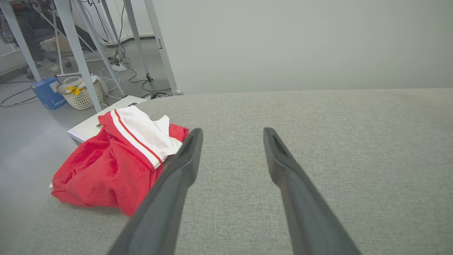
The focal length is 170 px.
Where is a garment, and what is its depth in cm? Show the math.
Pixel: (113, 163)
Edges: (85, 206), (149, 117)
Size in the image = sqrt((149 - 85)^2 + (206 - 117)^2) = 110 px
Real size ≈ 13.8 cm
Distance from the camera = focal length * real size / size in the image = 170 * 13.8 / 110 = 21.3 cm
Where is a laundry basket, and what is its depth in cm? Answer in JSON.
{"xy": [79, 96], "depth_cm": 100.6}
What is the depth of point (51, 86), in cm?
106.6
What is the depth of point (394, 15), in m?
0.45
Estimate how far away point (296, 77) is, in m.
0.60
